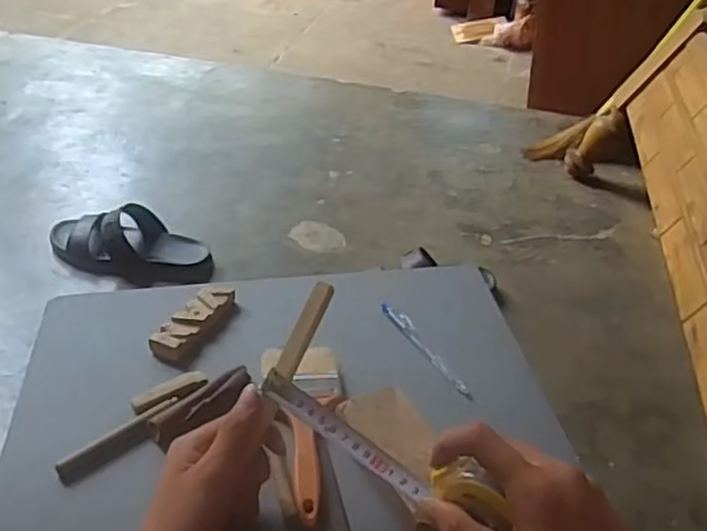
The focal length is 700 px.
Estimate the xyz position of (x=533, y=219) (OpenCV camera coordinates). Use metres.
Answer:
(0.358, -0.092, 1.394)

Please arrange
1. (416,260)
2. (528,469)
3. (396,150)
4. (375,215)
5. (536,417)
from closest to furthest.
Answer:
(528,469) < (536,417) < (416,260) < (375,215) < (396,150)

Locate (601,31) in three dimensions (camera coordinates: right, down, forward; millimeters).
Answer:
(629, -592, 1777)

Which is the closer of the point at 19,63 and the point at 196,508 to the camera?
the point at 196,508

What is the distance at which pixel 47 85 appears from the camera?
1845mm

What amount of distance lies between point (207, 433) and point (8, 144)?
1315mm

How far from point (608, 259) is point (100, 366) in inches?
37.14

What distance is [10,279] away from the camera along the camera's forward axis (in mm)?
1136

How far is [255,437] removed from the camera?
19.44 inches

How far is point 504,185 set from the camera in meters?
1.482

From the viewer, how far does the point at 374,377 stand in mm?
658

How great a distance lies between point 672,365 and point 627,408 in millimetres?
112

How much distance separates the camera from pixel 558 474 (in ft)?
1.280

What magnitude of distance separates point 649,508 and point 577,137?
3.018ft

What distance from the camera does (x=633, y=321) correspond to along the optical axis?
1.115m

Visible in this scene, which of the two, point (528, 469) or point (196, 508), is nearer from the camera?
point (528, 469)

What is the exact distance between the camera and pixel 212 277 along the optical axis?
1157 millimetres

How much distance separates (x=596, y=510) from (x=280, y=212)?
100.8 centimetres

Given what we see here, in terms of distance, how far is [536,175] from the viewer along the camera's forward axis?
153.8cm

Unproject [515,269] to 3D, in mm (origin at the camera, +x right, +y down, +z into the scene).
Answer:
(286, 7, 1236)

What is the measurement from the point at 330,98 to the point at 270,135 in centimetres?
27.9

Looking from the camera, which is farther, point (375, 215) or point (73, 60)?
point (73, 60)

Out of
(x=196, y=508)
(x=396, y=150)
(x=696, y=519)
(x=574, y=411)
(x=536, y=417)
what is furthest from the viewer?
(x=396, y=150)
